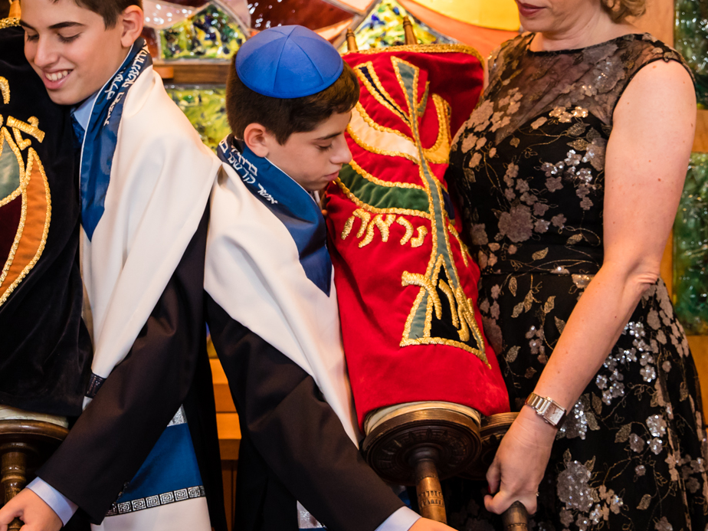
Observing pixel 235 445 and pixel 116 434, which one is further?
pixel 235 445

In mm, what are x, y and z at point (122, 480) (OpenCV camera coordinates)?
(-367, 338, 1775)

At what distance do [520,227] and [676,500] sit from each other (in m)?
0.53

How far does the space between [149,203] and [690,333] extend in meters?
1.68

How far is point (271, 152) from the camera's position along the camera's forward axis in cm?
191

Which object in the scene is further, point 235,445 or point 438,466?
point 235,445

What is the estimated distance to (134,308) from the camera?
1790mm

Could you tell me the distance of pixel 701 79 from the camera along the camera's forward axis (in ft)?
9.50

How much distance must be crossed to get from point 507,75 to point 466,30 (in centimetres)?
103

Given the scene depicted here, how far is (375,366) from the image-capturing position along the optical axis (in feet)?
5.83

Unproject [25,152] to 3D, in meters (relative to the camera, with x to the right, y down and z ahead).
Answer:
(-0.55, -0.19, 1.84)

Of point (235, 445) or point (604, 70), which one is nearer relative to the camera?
point (604, 70)

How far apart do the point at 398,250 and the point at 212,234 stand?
31 centimetres

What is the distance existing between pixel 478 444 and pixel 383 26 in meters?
1.72

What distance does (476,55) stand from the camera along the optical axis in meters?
2.24

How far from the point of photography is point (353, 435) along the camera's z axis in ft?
6.13

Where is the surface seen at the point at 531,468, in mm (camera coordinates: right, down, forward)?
(280, 322, 1857)

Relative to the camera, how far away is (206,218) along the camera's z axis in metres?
1.87

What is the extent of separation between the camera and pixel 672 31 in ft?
9.45

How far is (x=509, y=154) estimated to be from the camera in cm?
204

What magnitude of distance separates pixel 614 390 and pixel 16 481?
39.9 inches
